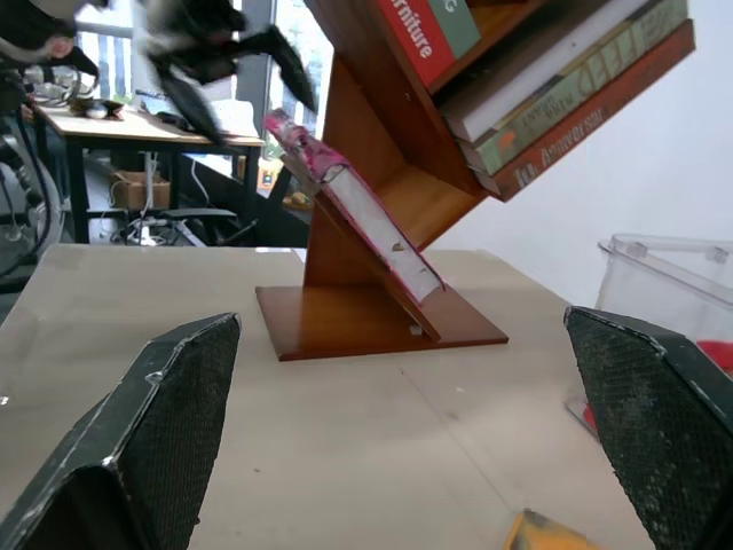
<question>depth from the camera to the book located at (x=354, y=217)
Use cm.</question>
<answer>It's 37.9 cm away.</answer>
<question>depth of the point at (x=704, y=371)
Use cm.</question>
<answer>It's 6.7 cm away.</answer>
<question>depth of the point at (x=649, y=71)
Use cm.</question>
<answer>It's 42.0 cm away.</answer>
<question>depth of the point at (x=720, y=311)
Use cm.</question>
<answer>It's 31.7 cm away.</answer>
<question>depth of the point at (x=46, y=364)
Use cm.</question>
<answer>It's 41.1 cm away.</answer>
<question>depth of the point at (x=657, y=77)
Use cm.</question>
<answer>It's 42.5 cm away.</answer>
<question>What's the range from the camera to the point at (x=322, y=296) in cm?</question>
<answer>About 60.0 cm from the camera.</answer>
